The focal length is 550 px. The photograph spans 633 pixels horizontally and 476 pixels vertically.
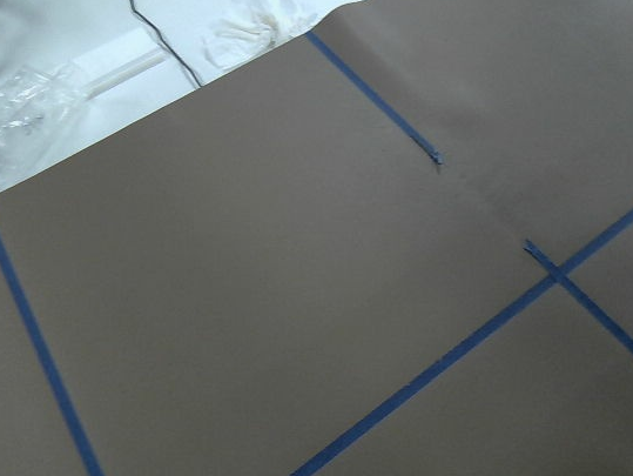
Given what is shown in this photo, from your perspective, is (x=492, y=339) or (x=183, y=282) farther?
(x=183, y=282)

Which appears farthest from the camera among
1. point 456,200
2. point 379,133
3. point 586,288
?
point 379,133

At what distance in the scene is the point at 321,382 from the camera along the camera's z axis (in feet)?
1.471

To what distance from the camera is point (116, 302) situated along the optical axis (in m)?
0.494

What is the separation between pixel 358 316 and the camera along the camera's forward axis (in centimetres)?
47.3

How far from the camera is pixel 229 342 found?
470 mm

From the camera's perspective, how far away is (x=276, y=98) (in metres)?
0.600

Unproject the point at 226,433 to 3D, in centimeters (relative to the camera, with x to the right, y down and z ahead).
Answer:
(-7.1, 15.3, 43.4)

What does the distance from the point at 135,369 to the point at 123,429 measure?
0.048 metres

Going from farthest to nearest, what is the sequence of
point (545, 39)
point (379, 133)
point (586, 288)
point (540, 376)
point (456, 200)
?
point (545, 39) > point (379, 133) > point (456, 200) > point (586, 288) > point (540, 376)

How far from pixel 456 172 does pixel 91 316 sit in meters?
0.367

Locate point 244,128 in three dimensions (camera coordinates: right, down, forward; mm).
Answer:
(-76, -117, 581)

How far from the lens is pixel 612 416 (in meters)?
0.421

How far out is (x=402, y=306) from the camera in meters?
0.475

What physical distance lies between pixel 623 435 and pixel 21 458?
46.5 centimetres

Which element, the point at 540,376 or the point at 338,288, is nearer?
the point at 540,376

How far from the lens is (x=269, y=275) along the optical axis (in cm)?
49.7

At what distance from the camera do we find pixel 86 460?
43.1 centimetres

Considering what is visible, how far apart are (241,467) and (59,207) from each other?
31.2 centimetres

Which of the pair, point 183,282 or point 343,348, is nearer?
point 343,348

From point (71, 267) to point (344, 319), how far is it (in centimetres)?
26.0

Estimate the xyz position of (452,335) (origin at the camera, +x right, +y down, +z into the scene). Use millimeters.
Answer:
(115, 82, 460)

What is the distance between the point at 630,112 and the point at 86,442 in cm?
59.9
